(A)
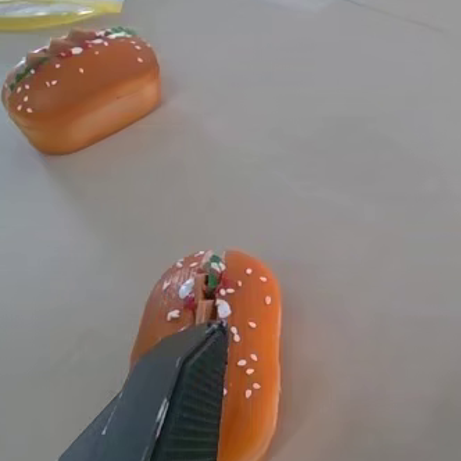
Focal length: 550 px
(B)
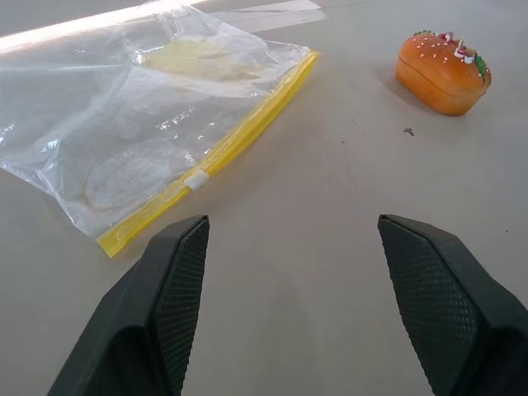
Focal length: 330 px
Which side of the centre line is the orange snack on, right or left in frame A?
left
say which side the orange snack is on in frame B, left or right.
right
